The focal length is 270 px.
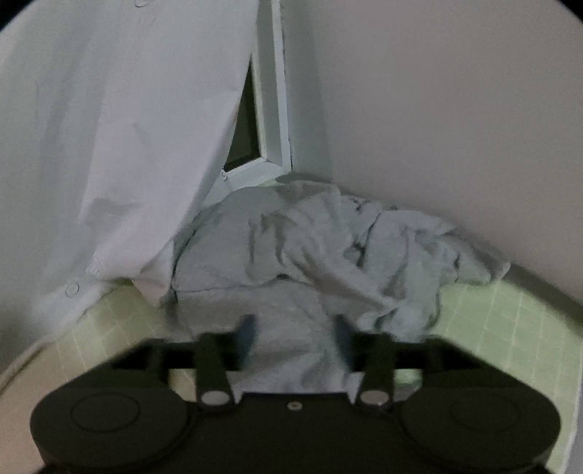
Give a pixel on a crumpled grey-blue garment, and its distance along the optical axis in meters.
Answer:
(328, 248), 0.236 meters

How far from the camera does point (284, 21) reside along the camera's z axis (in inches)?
14.81

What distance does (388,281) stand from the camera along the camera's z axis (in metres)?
0.245

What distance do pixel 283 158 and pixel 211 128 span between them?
0.298m

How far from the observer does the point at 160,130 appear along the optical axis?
273mm

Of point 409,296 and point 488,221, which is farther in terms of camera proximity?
point 488,221

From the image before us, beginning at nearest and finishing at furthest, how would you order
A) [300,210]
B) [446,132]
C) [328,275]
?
[328,275] < [300,210] < [446,132]

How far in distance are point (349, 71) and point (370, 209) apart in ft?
0.834

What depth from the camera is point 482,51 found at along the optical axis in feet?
0.730

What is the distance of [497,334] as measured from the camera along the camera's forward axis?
0.253 metres

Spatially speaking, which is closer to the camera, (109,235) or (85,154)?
(85,154)

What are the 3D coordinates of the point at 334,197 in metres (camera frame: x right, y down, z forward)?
(0.038, -0.055, 0.279)

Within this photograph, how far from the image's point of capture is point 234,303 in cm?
27.8

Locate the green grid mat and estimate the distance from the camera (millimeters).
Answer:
[492,328], 261 millimeters

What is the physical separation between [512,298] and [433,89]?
1.049 ft

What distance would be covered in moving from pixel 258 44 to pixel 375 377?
0.561 m

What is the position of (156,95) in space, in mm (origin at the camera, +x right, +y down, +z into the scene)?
(-169, -184, 254)

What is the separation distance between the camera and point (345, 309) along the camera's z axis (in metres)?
0.238

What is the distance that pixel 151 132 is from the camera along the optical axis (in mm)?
270

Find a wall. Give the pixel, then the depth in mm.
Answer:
[456, 109], 304 mm
